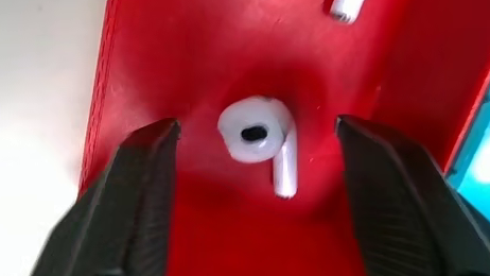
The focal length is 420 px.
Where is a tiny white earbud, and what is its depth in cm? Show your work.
Location: (256, 125)
Endpoints: (239, 161), (294, 135)
Apparent span = √((294 - 239)² + (161 - 135)²) = 61 px
Real span ≈ 1.6 cm
Distance = focal length · real span / apparent span = 420 · 1.6 / 61 = 11.0 cm
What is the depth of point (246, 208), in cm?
11.8
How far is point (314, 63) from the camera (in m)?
0.107
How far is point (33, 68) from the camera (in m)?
0.103
